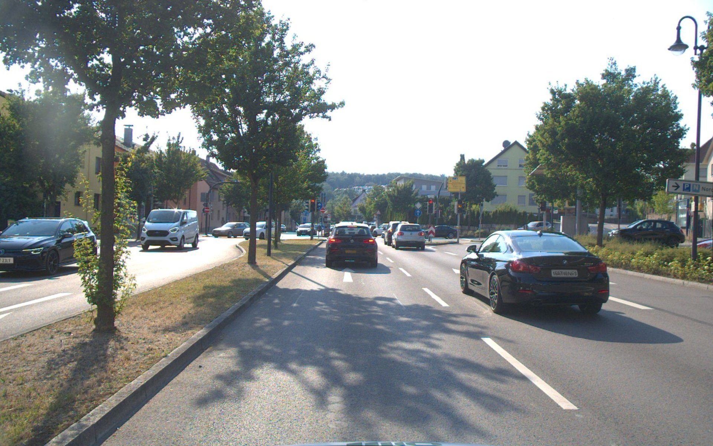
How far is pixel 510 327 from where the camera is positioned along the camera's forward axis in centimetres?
884

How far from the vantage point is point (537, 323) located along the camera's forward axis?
9217 mm

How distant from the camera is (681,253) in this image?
17.6 m

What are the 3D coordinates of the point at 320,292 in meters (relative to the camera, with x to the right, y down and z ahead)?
(-0.91, 1.52, 13.05)

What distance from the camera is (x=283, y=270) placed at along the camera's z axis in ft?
55.4

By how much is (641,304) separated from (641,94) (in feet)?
51.7

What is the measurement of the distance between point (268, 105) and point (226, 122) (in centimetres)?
124

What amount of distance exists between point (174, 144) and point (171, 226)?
85.3ft

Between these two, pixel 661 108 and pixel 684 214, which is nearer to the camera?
pixel 661 108

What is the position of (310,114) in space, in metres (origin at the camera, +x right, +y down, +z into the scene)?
(-1.51, -2.93, 17.51)

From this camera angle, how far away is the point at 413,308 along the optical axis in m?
10.6

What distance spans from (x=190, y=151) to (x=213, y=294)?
46.2 m

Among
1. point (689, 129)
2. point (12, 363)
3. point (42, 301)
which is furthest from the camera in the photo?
point (689, 129)

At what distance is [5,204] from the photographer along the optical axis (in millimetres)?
34595

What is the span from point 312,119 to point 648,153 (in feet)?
46.2

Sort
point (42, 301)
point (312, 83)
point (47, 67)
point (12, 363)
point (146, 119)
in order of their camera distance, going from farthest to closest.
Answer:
point (312, 83), point (42, 301), point (146, 119), point (47, 67), point (12, 363)

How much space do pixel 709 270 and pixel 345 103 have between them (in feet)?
36.6

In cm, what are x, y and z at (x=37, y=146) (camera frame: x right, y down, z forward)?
(-1581, -339, 2920)

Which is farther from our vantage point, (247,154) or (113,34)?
(247,154)

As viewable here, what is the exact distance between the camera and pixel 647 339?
801 centimetres

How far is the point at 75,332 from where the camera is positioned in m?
7.25

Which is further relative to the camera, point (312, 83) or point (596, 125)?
point (596, 125)

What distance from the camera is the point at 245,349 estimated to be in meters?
7.16
